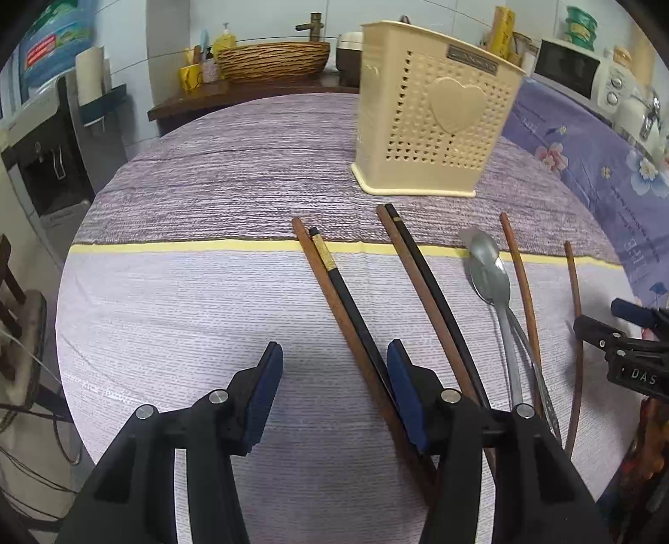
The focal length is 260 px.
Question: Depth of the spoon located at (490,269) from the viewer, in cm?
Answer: 16.4

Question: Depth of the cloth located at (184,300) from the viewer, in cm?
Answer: 14.8

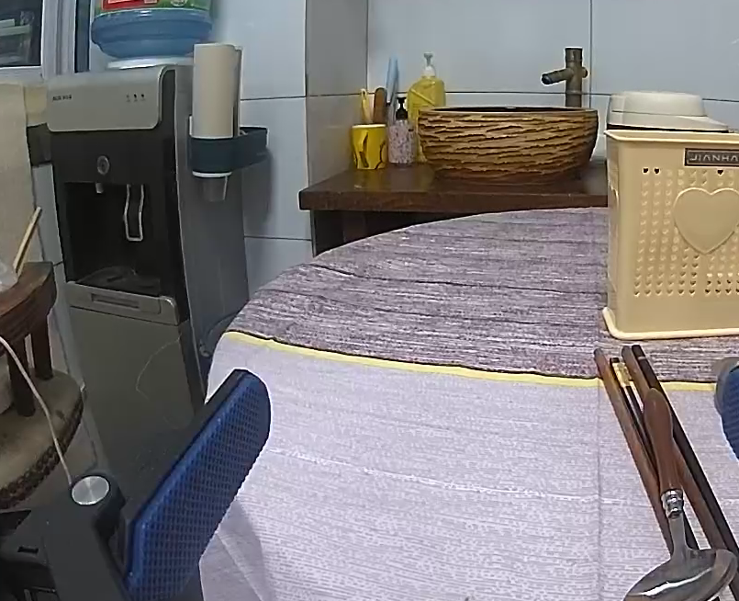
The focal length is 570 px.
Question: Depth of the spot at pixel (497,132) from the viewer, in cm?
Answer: 99.2

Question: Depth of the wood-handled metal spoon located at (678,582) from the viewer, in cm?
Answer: 17.2

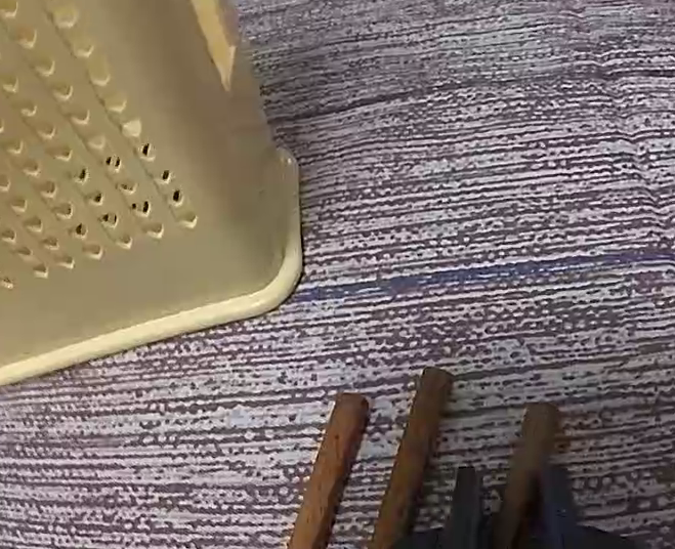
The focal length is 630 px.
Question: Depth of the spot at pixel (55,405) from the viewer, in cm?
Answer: 17.5

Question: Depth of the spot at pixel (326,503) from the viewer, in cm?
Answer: 13.2

